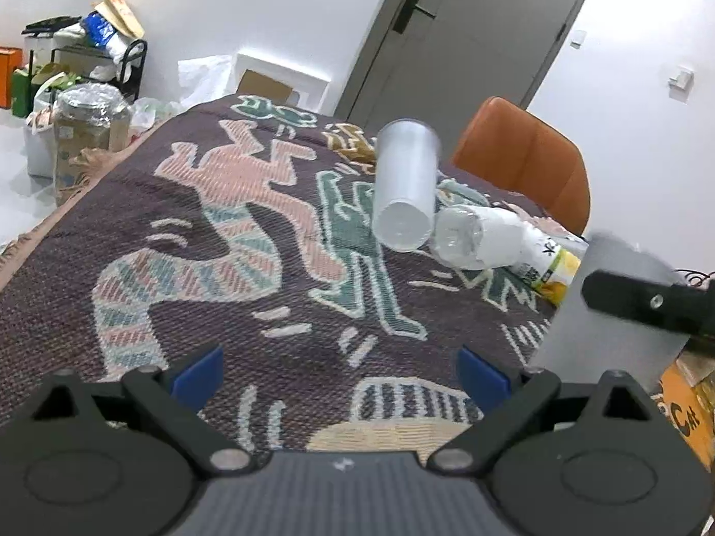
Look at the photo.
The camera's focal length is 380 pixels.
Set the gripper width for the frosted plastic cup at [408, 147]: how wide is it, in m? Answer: 0.058 m.
